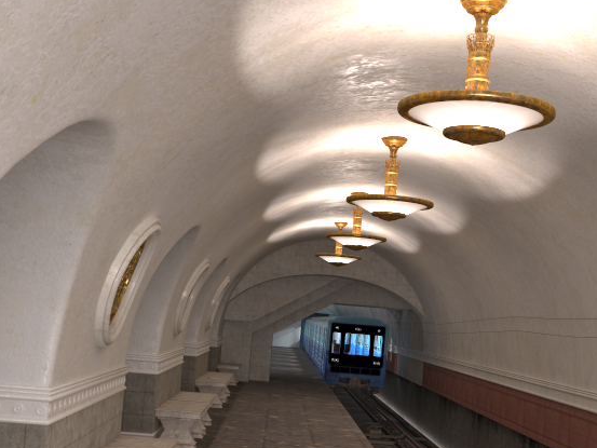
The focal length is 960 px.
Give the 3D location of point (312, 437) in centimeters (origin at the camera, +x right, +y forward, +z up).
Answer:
(22, 1496, -338)

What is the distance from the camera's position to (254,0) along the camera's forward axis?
5352 millimetres

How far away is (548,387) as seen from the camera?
13.8m

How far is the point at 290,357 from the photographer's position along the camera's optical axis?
45.5m

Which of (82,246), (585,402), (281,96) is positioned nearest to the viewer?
(82,246)

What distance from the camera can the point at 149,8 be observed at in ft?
14.8

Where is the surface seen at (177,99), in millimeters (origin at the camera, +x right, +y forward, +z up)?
(-771, 6175, 789)

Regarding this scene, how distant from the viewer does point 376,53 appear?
748 centimetres

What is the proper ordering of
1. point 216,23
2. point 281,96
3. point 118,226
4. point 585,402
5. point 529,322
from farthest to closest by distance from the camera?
point 529,322, point 585,402, point 281,96, point 118,226, point 216,23

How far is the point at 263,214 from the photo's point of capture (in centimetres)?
1549

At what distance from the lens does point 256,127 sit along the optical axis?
28.4ft

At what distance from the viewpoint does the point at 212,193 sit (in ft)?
33.6

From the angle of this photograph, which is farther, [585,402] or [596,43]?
[585,402]

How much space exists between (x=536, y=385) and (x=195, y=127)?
9.16 m

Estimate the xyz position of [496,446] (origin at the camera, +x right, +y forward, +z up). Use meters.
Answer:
(3.61, 17.26, -4.06)

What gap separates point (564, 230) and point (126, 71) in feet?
24.6

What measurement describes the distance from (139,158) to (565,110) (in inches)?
149

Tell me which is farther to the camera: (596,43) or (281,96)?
(281,96)

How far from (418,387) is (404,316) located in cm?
404

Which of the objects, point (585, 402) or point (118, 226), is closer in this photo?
point (118, 226)

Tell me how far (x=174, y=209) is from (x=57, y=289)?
8.52 feet

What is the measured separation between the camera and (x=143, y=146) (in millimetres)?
6393

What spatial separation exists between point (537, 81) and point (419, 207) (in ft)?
10.6
